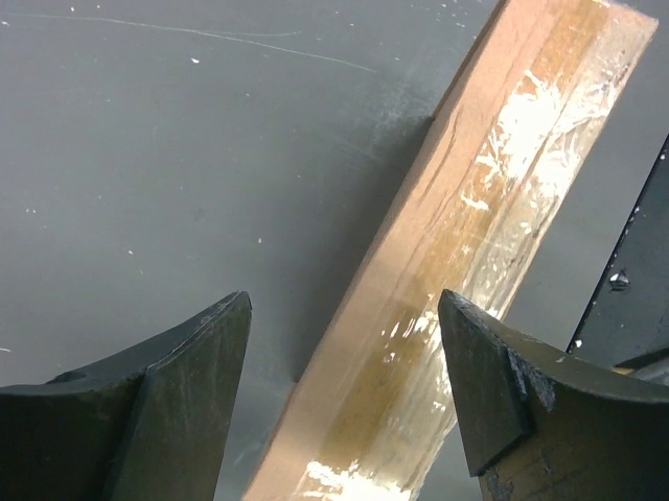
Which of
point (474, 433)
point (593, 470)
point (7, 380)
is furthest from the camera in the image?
point (7, 380)

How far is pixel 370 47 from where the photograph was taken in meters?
0.35

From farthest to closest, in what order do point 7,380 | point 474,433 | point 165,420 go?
point 7,380 → point 474,433 → point 165,420

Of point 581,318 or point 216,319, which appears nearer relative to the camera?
point 216,319

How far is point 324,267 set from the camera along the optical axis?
0.35m

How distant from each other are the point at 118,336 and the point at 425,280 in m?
0.28

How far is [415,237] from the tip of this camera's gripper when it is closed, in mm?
42

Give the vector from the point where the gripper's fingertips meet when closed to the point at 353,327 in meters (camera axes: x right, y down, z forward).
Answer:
(0.005, 0.011, 0.014)

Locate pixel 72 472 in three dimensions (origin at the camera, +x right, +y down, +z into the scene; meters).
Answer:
(-0.039, 0.032, 0.059)

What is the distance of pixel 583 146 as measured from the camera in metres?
0.17

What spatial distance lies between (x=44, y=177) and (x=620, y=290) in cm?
50.6

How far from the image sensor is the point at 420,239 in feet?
0.54

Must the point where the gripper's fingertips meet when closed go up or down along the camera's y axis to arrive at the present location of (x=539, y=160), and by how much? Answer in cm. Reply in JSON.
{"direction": "up", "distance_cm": 5.7}

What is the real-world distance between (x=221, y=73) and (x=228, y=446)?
0.32 metres

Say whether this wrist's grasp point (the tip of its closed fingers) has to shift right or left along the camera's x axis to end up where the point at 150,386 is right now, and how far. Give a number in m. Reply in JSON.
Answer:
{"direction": "left", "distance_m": 0.036}

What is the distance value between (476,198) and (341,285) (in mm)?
197

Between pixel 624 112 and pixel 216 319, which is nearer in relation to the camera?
pixel 216 319

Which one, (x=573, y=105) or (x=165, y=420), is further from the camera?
(x=573, y=105)

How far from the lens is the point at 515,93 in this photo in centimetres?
16.7

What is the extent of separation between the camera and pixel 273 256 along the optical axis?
345 millimetres

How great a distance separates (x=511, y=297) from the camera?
169mm

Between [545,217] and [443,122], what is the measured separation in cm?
5.9

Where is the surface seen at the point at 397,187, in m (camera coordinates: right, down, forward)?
(0.050, -0.055, 0.353)

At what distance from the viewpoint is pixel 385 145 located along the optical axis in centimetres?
35.2

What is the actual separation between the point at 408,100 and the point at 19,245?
34.7 centimetres

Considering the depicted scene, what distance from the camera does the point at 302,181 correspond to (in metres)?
0.35

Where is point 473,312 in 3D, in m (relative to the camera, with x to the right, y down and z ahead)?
(0.039, 0.018, 0.119)
